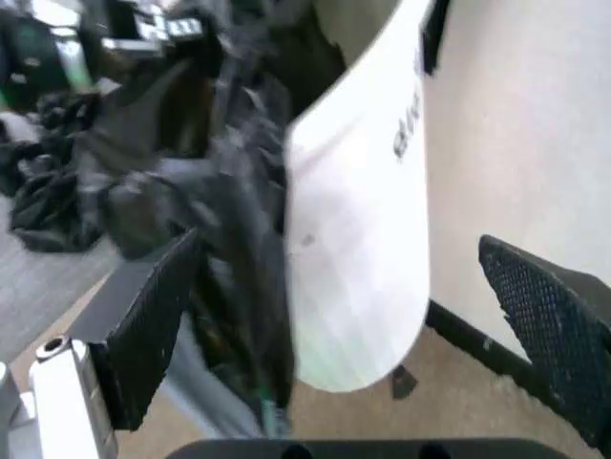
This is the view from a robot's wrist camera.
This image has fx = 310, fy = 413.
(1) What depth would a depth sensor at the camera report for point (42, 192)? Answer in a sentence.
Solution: It's 83.9 centimetres away.
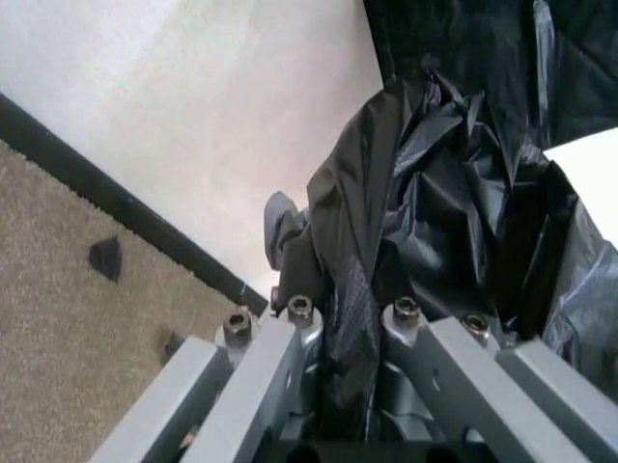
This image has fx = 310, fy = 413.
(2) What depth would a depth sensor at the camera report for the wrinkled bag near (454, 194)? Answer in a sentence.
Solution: It's 13.7 centimetres away.
